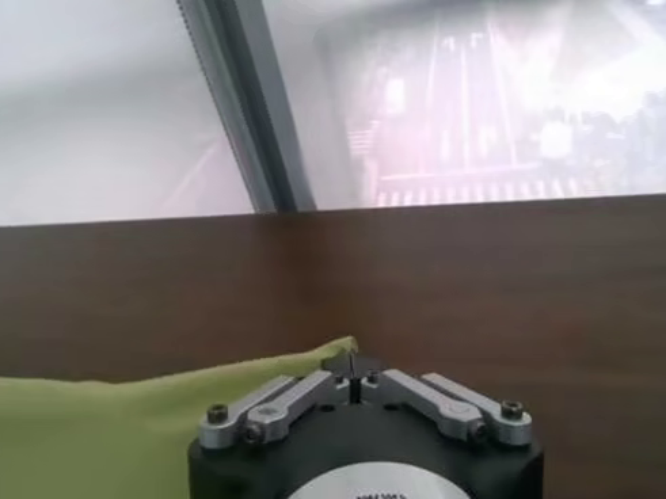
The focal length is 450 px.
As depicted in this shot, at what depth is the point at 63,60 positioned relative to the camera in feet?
2.079

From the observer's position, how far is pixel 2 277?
1.771 feet

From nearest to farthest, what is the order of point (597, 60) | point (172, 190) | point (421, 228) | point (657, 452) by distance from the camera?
point (657, 452), point (421, 228), point (597, 60), point (172, 190)

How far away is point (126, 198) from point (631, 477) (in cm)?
76.7

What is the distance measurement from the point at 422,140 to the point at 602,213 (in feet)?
0.895

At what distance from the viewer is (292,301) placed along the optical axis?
15.52 inches

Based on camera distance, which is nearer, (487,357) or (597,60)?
(487,357)

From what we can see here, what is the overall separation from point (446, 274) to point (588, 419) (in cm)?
15.2

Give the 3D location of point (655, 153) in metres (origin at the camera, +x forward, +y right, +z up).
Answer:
(0.558, 0.403, 0.119)

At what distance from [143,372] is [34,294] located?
221 millimetres

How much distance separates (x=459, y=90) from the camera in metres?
0.563

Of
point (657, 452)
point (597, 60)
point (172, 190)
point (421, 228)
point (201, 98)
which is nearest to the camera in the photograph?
point (657, 452)

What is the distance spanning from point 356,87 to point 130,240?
344 millimetres

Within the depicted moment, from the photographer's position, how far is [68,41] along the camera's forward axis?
61.6 centimetres

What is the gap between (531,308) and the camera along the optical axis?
1.093 ft

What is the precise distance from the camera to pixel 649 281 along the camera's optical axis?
0.329m

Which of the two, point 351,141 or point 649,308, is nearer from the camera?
point 649,308

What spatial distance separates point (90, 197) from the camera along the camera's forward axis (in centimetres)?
77.7

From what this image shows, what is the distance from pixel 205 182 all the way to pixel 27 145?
1.022ft

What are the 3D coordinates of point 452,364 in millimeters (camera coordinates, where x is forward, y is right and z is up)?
(311, 83, -80)

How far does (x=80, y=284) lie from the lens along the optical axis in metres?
0.488

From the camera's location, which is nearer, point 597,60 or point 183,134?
point 597,60

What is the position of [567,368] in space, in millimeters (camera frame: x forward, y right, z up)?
(291, 153, -78)
